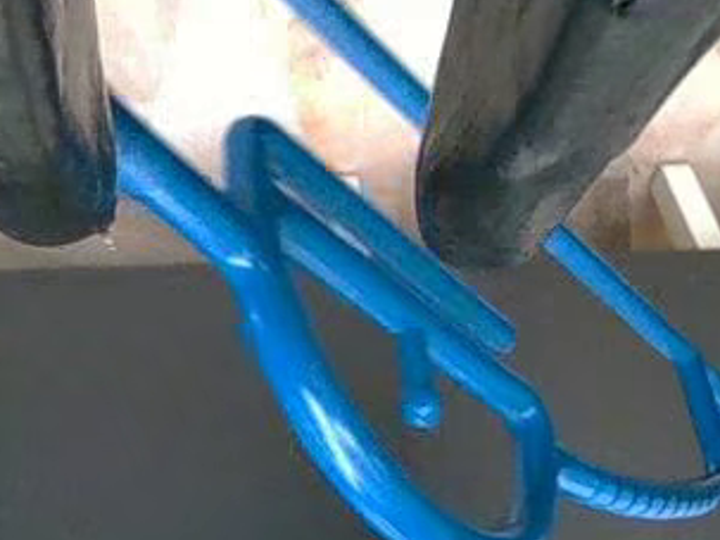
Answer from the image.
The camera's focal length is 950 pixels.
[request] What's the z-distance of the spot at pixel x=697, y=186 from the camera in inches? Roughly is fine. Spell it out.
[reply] Forty-two inches
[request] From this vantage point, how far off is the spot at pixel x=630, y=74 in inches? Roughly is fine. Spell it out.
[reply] Three inches
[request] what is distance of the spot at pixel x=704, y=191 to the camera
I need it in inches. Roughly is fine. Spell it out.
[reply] Forty-four inches
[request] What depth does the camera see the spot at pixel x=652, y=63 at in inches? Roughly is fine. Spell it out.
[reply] Three inches
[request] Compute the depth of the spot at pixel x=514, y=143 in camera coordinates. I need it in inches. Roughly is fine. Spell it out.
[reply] Three inches
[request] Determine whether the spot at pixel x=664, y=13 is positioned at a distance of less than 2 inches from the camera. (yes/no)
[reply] No
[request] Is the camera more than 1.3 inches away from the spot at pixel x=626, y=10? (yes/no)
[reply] Yes
